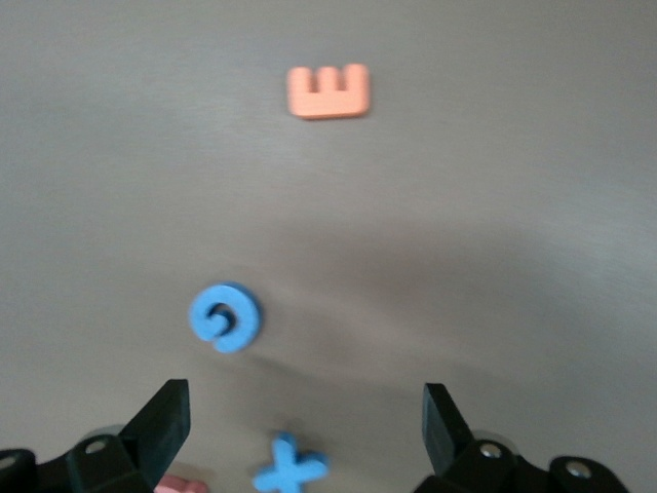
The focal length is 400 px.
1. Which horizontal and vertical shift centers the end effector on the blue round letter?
4.1 cm to the left; 2.8 cm up
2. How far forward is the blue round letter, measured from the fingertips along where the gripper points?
2.7 cm
